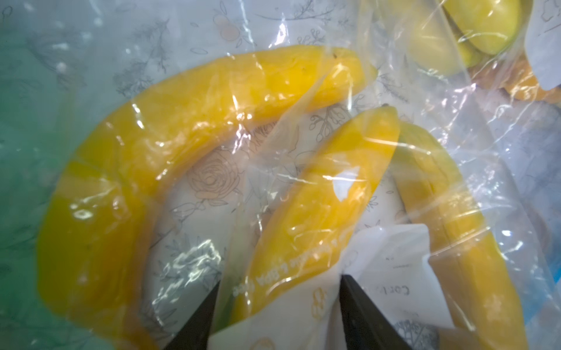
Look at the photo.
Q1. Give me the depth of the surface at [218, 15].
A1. 12.7 cm

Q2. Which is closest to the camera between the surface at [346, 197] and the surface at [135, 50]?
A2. the surface at [346, 197]

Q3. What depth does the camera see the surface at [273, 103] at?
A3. 10.3 cm

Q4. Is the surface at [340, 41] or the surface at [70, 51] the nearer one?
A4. the surface at [70, 51]

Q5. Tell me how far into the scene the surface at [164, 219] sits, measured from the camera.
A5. 9.7 cm

